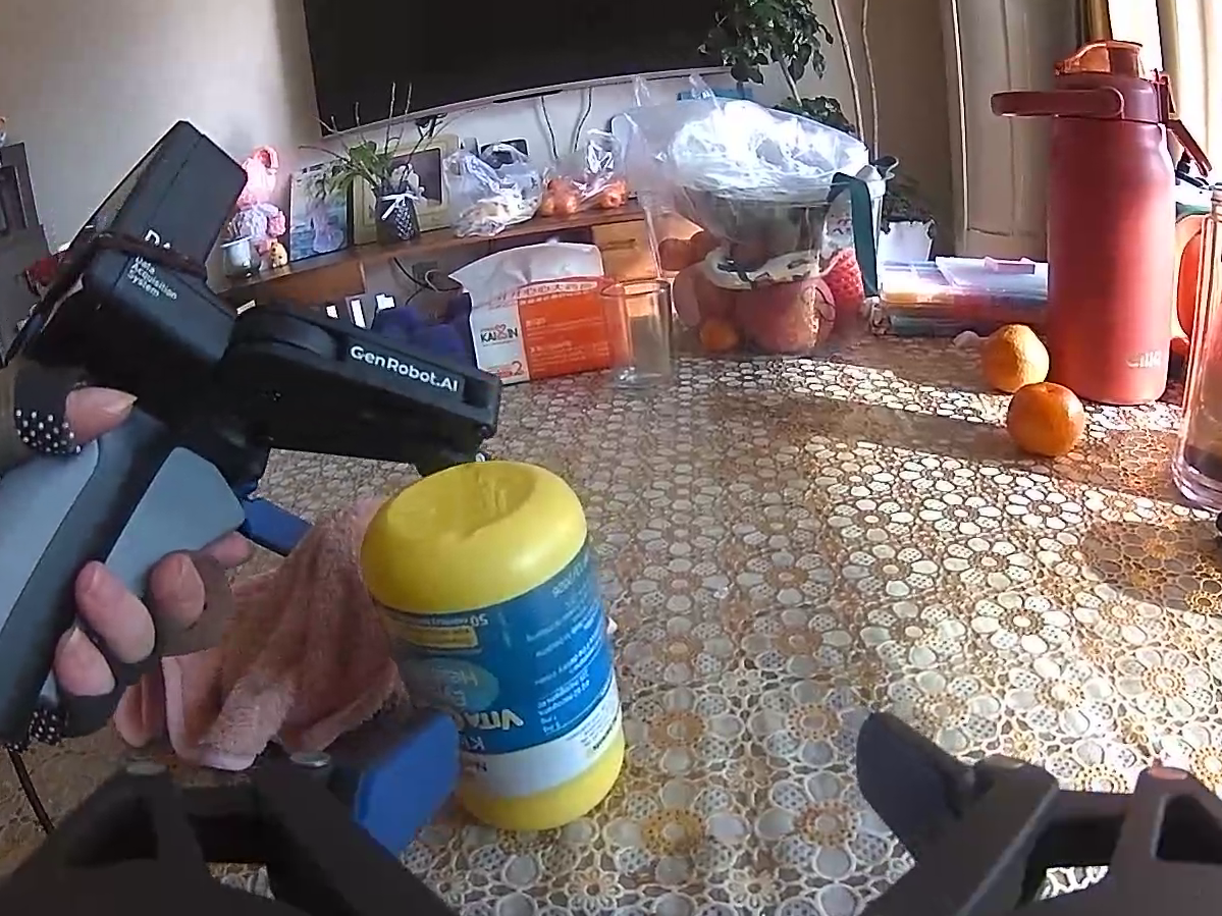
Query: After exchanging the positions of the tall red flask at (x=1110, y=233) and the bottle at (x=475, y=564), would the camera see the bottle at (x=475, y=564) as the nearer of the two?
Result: no
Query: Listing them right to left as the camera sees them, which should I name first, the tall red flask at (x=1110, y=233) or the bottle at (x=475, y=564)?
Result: the tall red flask
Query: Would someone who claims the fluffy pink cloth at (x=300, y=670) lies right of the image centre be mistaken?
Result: yes
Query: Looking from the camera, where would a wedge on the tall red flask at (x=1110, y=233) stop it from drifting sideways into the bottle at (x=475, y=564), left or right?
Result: left
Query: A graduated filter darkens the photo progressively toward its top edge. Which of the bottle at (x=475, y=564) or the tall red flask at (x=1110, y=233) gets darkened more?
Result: the tall red flask
